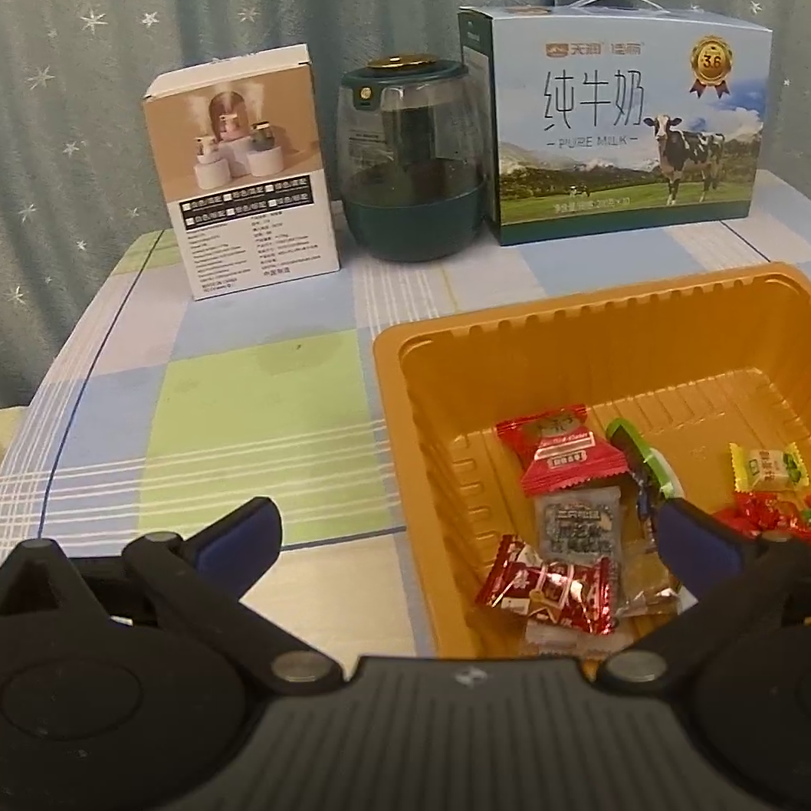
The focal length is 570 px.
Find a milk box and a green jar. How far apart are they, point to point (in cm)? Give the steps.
Milk box: pixel (617, 125), depth ≈ 45.4 cm
Green jar: pixel (414, 163), depth ≈ 43.3 cm
Difference across the image ≈ 17.9 cm
Depth difference = 45.4 − 43.3 = 2.1 cm
Total distance = √(difference across the image² + depth difference²) = √(17.9² + 2.1²) = 18.0 cm
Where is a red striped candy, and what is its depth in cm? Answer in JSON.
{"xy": [548, 585], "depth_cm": 21.5}
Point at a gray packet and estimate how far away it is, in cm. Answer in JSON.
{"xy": [579, 531], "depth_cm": 25.2}
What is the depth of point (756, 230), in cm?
51.9
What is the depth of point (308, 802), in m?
0.04
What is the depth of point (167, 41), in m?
0.50
